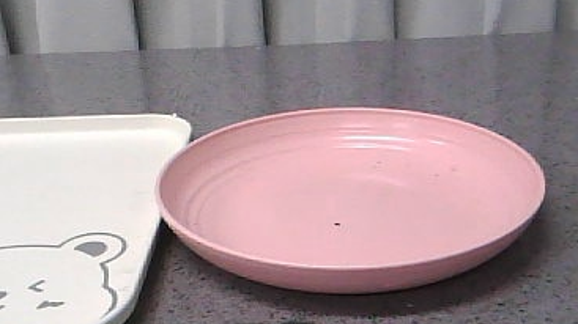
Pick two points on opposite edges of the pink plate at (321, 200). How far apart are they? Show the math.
Physical span ≈ 18.4 cm
Edges: (158, 200), (540, 200)
Span in pixels = 540 − 158 = 382 px
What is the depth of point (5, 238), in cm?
40.6
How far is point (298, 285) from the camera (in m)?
0.331
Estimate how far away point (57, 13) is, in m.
0.771
